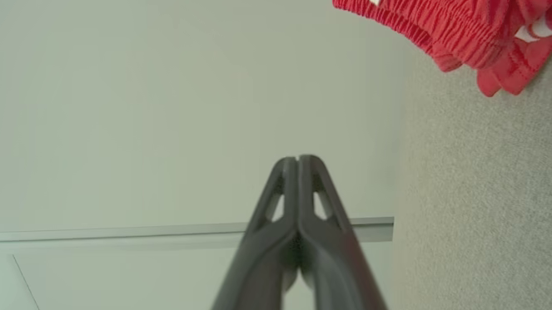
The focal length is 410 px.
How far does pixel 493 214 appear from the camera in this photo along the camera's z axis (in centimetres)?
21.2

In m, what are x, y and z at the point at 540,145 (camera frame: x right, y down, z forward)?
(0.114, -0.004, 0.173)

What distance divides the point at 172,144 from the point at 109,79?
0.367ft

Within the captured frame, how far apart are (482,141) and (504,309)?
0.285 ft

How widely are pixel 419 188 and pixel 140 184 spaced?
401mm

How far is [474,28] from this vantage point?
148 mm

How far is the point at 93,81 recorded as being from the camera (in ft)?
1.68

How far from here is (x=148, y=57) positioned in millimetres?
504

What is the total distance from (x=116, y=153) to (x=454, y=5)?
0.49m

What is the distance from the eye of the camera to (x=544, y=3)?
128 millimetres

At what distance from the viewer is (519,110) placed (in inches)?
7.21

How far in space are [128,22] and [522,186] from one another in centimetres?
45.2

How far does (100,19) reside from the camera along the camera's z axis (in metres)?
0.48

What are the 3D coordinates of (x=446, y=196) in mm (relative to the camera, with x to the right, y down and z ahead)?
(108, 26, 259)

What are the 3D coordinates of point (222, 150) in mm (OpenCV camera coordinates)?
(-73, -7, 568)

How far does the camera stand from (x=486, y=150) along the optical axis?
21.1 centimetres

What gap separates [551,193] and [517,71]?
0.05 m

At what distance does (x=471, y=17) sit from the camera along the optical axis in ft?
0.48
